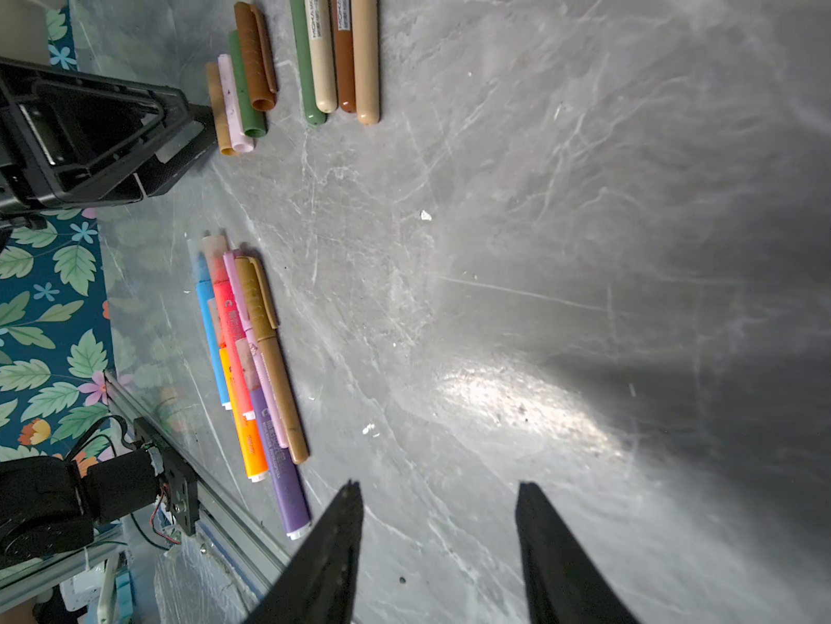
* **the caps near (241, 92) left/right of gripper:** Left
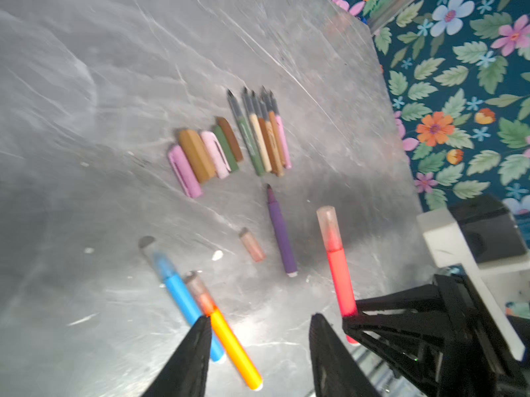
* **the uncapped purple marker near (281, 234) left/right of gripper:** Right
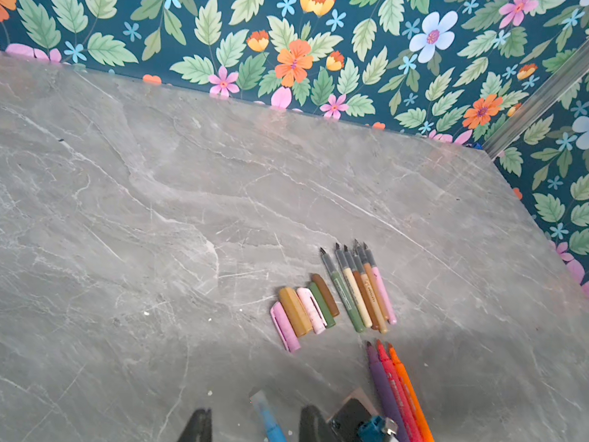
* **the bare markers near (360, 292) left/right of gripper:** Right
